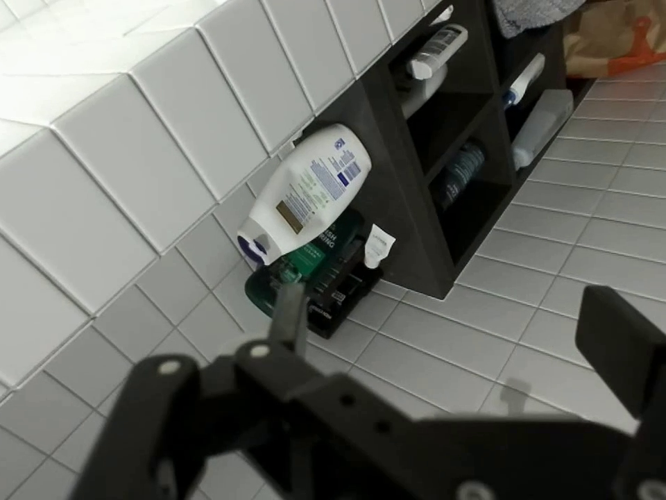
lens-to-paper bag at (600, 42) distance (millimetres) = 1060
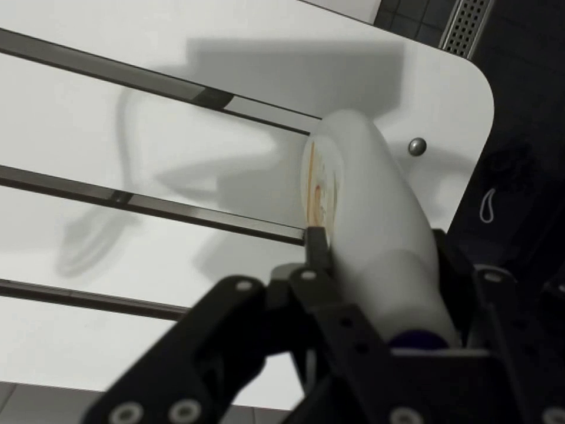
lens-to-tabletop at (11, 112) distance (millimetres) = 288
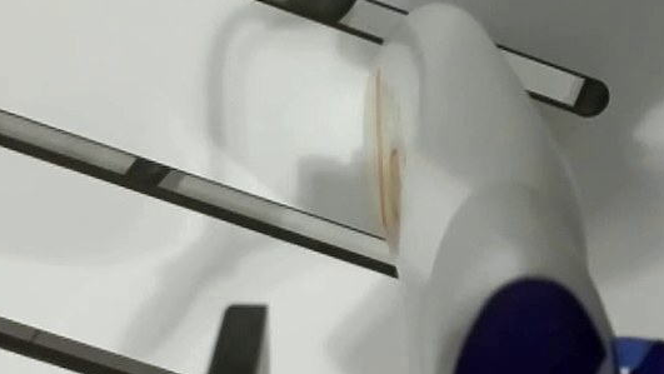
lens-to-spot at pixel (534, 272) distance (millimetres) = 145
